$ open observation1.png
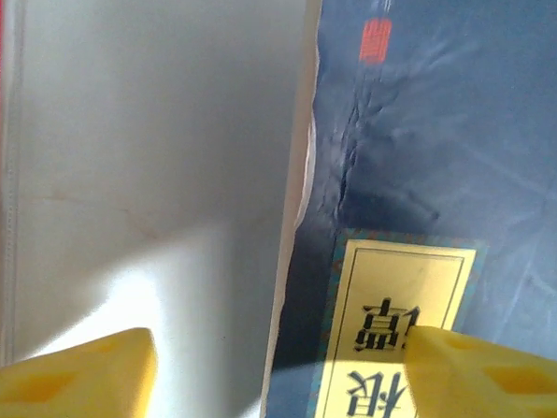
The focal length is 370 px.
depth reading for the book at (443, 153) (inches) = 3
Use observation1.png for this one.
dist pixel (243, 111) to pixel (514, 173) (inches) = 3
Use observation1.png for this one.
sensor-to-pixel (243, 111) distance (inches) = 5
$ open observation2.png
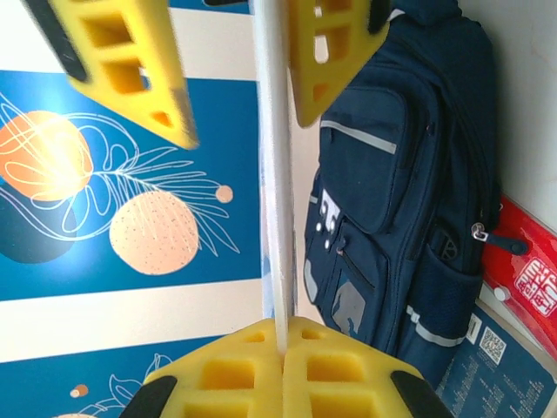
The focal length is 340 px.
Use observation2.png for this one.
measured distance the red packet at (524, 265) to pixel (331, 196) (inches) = 10
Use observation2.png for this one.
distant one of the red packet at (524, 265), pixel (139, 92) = red packet at (524, 265)
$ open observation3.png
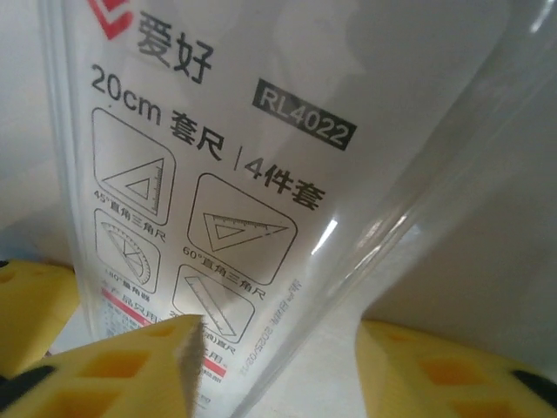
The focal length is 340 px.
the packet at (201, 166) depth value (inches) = 3
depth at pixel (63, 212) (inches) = 5
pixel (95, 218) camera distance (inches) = 4
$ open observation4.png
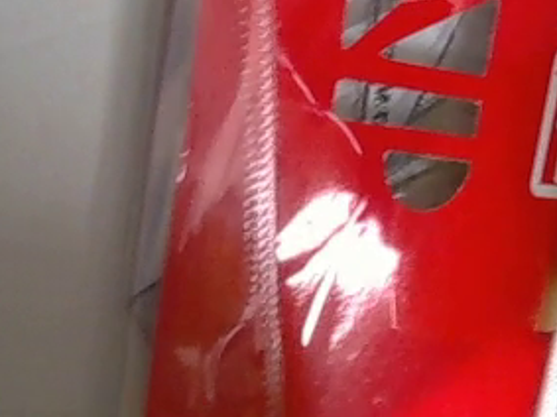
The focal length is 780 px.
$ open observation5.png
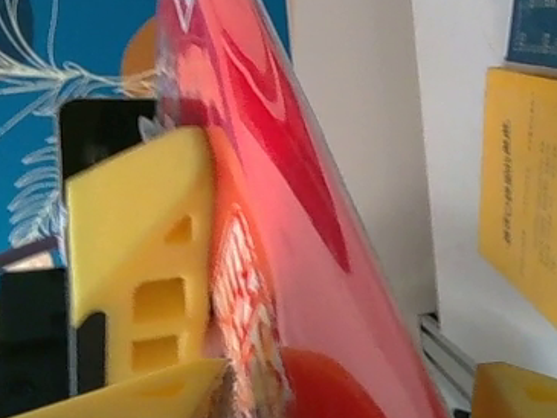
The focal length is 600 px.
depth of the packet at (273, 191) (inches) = 3
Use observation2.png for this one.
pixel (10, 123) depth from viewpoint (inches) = 24
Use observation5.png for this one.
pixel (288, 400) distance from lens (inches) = 3
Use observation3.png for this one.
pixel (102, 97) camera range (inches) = 3
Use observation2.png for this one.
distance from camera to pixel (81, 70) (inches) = 4
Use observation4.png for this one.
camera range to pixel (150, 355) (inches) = 4
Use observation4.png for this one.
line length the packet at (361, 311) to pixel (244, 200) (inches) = 1
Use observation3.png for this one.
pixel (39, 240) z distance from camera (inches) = 6
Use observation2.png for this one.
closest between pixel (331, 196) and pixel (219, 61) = pixel (331, 196)
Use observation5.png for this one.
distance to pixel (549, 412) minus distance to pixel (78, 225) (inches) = -2
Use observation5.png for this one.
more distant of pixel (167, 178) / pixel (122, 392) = pixel (167, 178)
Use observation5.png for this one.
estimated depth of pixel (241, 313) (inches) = 4
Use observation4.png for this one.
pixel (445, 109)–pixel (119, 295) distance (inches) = 2
